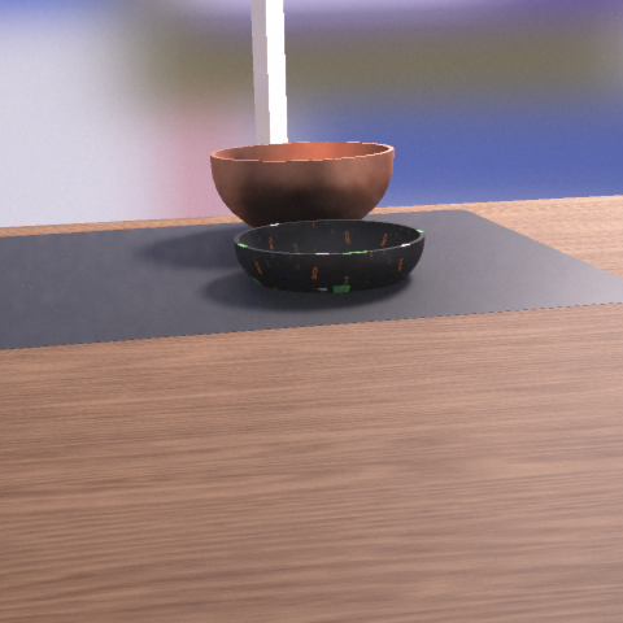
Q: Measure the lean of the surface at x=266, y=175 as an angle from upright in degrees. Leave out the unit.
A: 4
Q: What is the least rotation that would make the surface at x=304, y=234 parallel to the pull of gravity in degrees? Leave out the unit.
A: 13
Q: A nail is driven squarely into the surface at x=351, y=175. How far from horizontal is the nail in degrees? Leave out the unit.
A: 6
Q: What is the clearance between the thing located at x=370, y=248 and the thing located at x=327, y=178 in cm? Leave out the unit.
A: 4.4
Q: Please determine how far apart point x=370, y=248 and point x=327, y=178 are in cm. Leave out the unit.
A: 8.2
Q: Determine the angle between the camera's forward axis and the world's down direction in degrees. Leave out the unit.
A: 76
